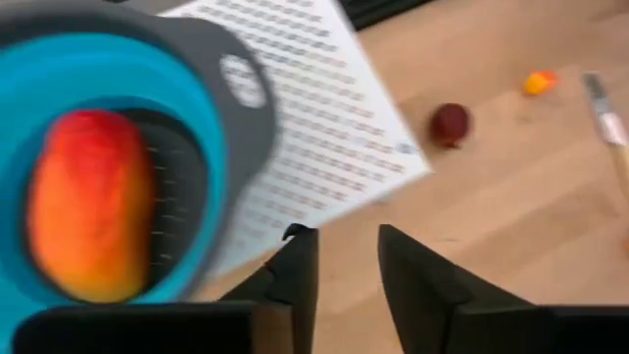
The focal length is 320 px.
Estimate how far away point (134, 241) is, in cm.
18.6
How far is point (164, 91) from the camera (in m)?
0.202
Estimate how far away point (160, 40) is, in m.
0.175
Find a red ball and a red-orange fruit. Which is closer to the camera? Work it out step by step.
Red ball: pixel (451, 125), depth ≈ 35.0 cm
Red-orange fruit: pixel (87, 205), depth ≈ 17.5 cm
Comparison: 17.5 < 35.0
Closer: red-orange fruit
